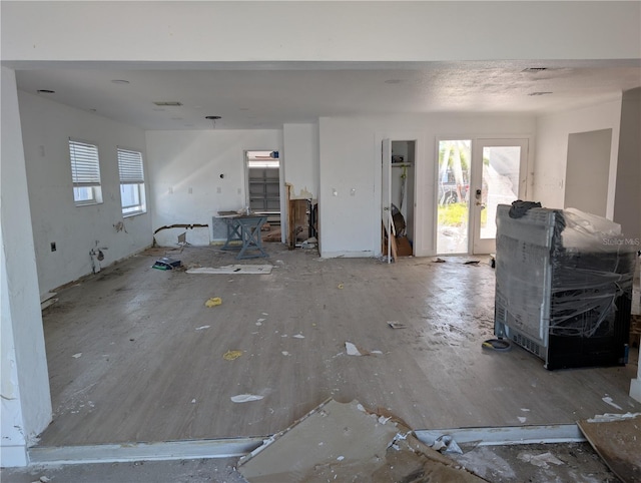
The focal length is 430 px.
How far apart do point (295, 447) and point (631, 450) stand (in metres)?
1.70

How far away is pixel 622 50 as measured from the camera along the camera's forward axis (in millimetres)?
2180

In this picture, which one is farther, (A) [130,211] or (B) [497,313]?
(A) [130,211]

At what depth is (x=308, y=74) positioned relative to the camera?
3811mm

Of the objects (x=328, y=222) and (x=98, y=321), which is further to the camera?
(x=328, y=222)

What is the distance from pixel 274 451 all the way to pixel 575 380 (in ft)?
6.76

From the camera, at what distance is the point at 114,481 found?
207 centimetres

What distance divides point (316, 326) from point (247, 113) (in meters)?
3.64

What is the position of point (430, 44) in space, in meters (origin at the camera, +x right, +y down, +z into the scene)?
(0.55, -0.99, 2.14)

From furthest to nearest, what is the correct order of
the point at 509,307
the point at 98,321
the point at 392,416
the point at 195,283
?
the point at 195,283, the point at 98,321, the point at 509,307, the point at 392,416

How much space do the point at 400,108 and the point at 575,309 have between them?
3989mm

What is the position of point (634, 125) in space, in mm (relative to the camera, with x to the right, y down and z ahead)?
(3736, -1377, 5078)

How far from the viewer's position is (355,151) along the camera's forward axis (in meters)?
6.93

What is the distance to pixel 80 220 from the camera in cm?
582

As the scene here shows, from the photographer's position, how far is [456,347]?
11.3ft

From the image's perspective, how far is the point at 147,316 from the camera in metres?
4.29

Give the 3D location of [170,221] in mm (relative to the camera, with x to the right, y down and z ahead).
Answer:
(-3007, -392, 8570)

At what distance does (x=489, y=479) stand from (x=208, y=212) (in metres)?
7.40

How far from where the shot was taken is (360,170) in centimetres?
700

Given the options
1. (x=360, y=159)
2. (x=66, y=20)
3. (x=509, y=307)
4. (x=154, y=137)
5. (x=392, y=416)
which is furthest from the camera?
(x=154, y=137)

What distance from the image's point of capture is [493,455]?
7.24 ft

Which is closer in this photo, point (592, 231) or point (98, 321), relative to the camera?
point (592, 231)

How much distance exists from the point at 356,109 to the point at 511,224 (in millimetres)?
3354
